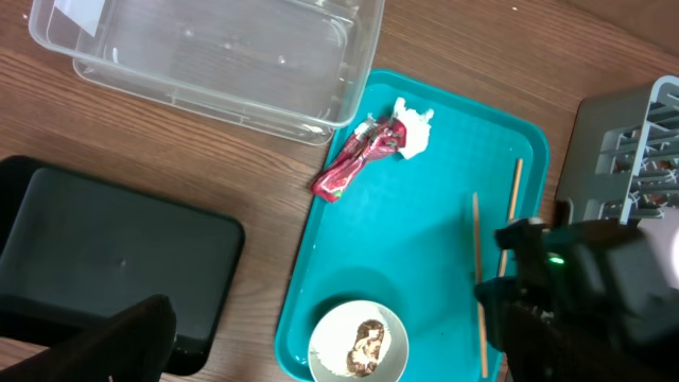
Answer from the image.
measured depth of the surface at (361, 225) = 0.457 m
depth of the surface at (238, 51) = 0.442 m
the surface at (645, 308)/the surface at (590, 213) closer to camera = The surface at (645, 308)
the surface at (160, 146) z-depth = 0.424 m
the surface at (283, 81) depth estimate = 0.450 m
the surface at (283, 81) distance from the surface at (238, 51) = 0.069 m
distance camera to the surface at (546, 106) = 0.511 m
